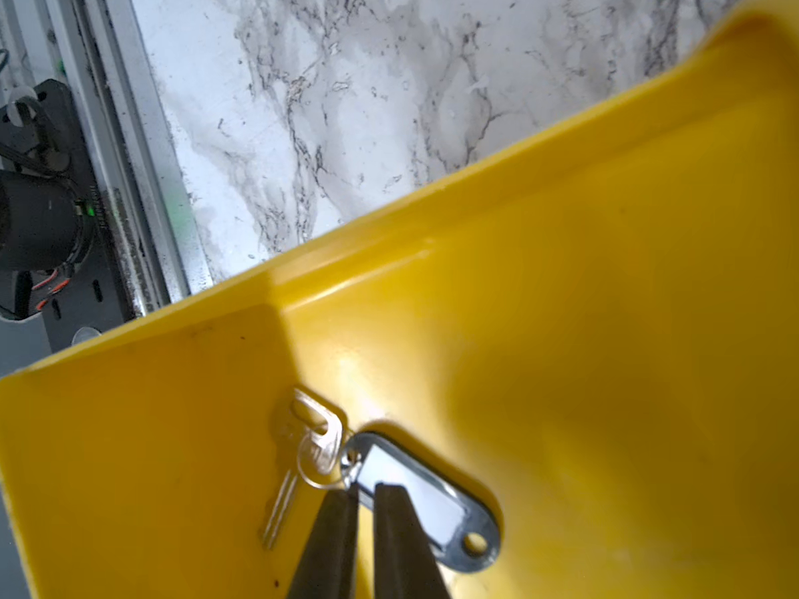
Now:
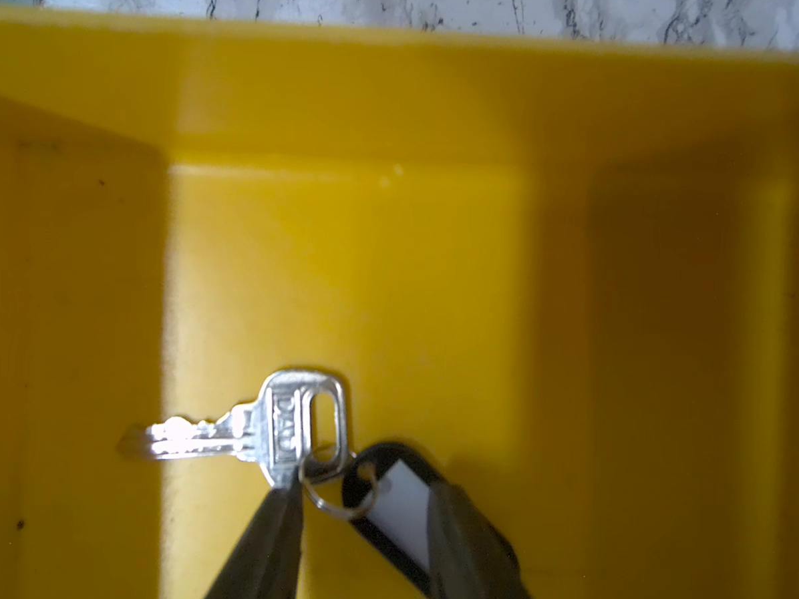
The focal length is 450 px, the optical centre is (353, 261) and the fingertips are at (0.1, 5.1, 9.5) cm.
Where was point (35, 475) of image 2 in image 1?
[271, 550]
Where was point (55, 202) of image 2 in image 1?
[220, 364]
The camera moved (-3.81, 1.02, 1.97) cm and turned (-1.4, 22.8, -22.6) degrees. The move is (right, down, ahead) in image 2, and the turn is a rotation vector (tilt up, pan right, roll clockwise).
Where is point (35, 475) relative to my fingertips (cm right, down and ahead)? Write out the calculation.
In image 1: (271, 550)
Lens distortion: small, but non-square pixels can throw off triangulation
Estimated depth ≈ 10.2 cm
Right of the camera ≈ -7.2 cm
Down from the camera ≈ 4.5 cm
Offset = (right, down, depth) - fingertips = (-7.2, 4.5, 10.2) - (0.1, 5.1, 9.5) = (-7.3, -0.6, 0.7) cm
Between the fingers? no
